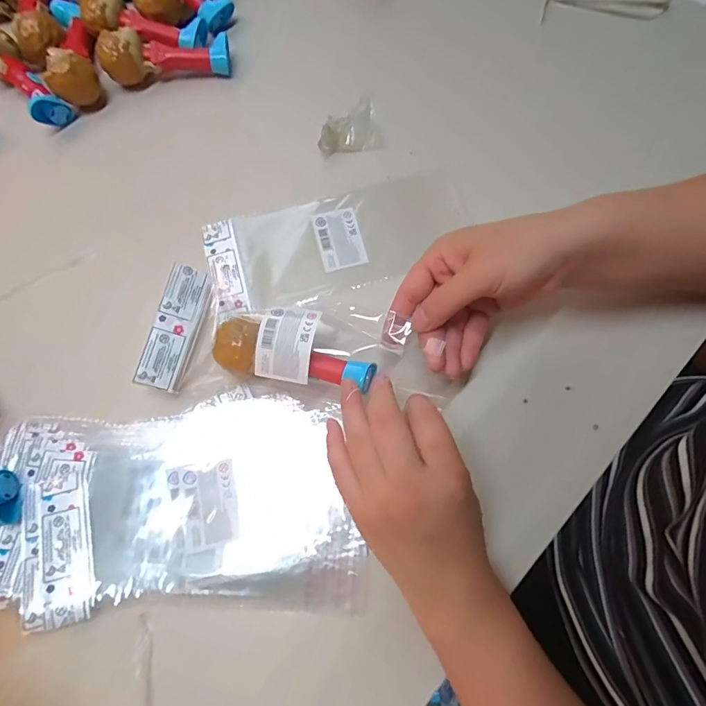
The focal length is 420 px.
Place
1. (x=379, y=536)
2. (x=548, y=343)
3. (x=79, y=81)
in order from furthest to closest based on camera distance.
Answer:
(x=79, y=81) → (x=548, y=343) → (x=379, y=536)

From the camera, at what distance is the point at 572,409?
13.00 inches

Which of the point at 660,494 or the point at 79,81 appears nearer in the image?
the point at 660,494

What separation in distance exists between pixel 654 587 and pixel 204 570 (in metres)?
0.31

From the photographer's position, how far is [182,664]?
28.2cm

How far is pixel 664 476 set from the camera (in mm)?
295

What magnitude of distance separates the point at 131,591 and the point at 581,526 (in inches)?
13.77

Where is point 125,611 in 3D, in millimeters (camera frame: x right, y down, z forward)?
(-156, 177, 286)

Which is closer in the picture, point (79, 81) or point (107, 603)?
point (107, 603)

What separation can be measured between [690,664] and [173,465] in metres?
0.38

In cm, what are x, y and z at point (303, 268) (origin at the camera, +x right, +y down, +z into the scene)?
(-4.4, -7.6, 37.4)

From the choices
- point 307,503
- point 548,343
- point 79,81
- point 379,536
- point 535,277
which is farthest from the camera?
point 79,81

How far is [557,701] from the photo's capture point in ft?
0.79

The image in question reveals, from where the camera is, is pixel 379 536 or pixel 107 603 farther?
pixel 107 603

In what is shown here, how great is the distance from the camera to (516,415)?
0.33 m

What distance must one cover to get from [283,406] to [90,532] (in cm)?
16.3

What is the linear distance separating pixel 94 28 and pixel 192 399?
0.40 m

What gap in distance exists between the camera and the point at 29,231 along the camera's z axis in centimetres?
43.1

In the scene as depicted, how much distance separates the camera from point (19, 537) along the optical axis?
0.29 metres

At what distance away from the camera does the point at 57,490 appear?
1.001ft

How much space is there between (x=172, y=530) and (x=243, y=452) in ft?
0.24

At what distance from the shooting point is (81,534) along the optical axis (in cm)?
29.8

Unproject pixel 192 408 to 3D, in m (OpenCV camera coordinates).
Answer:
(-0.127, 0.044, 0.331)
